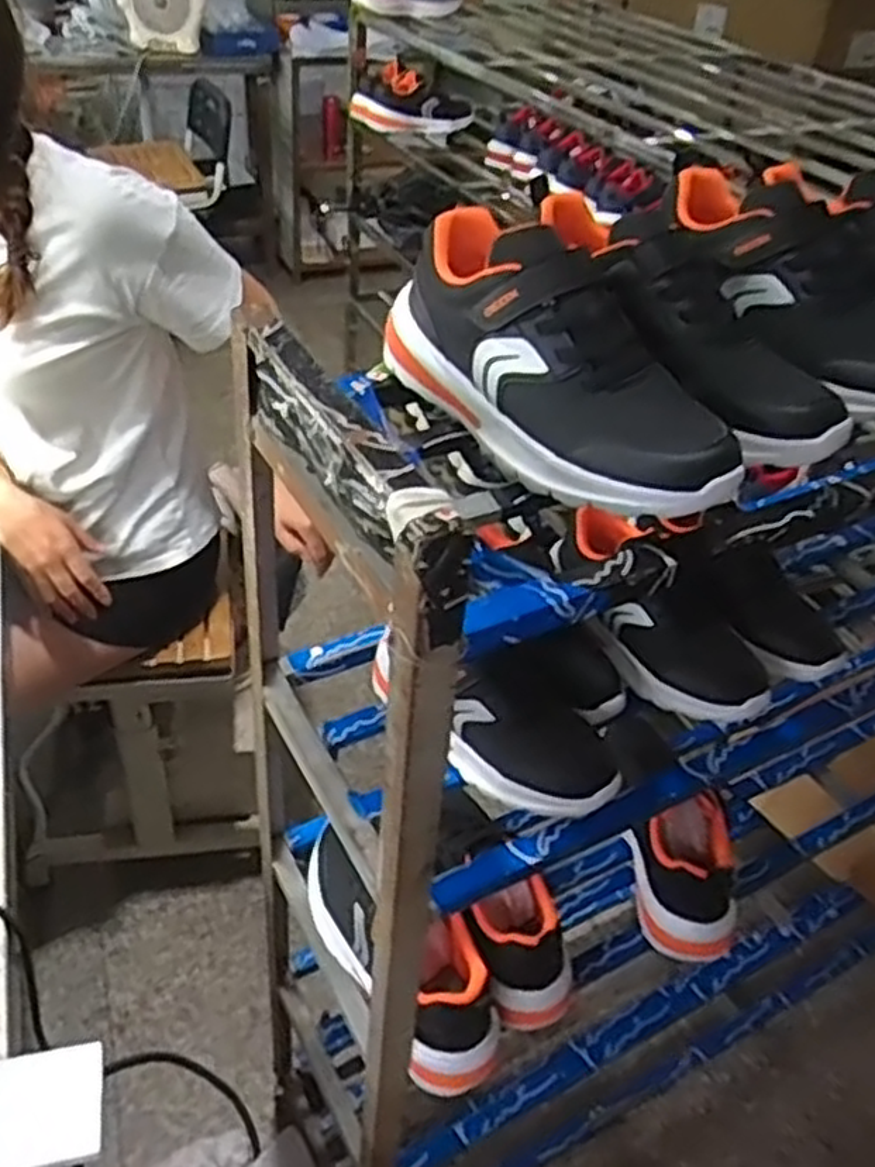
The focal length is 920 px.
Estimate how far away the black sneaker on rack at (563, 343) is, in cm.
54.8
